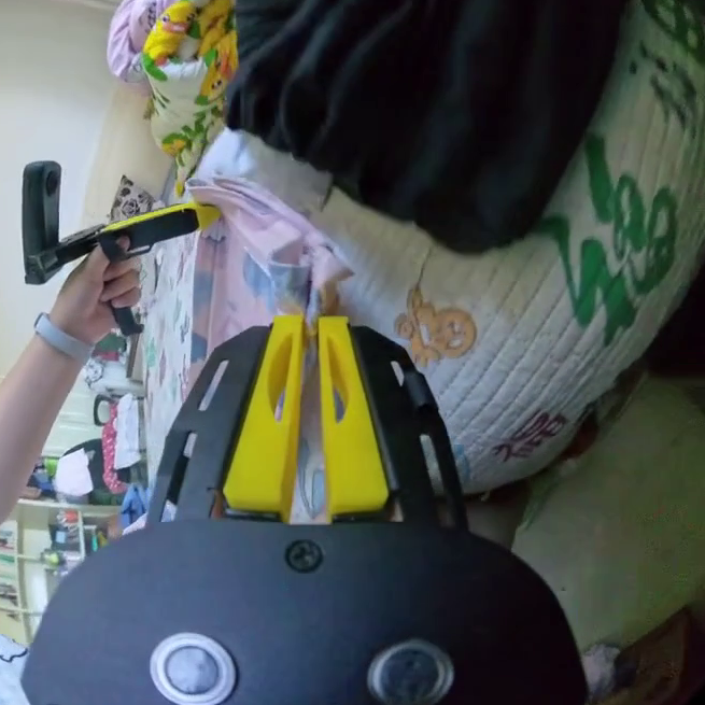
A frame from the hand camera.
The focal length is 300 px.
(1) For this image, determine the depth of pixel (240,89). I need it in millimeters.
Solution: Roughly 165mm.
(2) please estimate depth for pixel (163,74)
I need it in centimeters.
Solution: Roughly 46cm.
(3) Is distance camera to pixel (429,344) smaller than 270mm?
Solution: Yes.
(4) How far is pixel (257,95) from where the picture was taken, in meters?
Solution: Roughly 0.16m.
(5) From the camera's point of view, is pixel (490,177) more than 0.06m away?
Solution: Yes.
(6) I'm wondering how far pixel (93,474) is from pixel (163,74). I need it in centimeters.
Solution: Roughly 204cm.
